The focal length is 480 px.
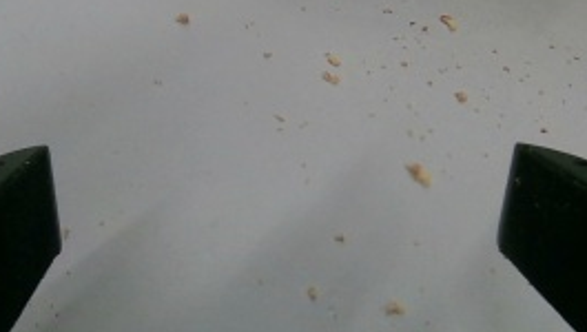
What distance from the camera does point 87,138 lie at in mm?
129

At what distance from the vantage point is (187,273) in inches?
4.59

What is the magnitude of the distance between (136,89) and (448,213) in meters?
0.097

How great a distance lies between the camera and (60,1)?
154mm

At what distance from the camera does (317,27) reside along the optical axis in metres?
0.170

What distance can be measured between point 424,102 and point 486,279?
57mm

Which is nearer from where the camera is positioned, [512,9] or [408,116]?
[408,116]

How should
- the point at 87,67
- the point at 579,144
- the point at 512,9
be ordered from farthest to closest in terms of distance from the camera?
the point at 512,9, the point at 579,144, the point at 87,67

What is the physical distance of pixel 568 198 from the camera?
8.4 centimetres

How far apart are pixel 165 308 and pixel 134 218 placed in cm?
2.5

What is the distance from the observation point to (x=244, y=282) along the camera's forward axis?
4.67 inches

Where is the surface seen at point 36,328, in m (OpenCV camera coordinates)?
(-0.057, 0.037, 0.103)

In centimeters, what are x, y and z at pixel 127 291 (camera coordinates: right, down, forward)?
(-3.9, 3.0, 11.1)

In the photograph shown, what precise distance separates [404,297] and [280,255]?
3.2 cm

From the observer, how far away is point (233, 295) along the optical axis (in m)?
0.116

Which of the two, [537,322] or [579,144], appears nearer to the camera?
[537,322]

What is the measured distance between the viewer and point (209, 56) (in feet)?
0.505

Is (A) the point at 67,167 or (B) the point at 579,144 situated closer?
(A) the point at 67,167

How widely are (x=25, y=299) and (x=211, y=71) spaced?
9.4cm

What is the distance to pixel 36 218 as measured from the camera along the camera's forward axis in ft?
0.254

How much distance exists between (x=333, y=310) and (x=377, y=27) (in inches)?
4.07

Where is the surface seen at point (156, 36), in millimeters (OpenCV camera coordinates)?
(-46, -43, 154)

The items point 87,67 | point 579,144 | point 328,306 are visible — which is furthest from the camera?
point 579,144
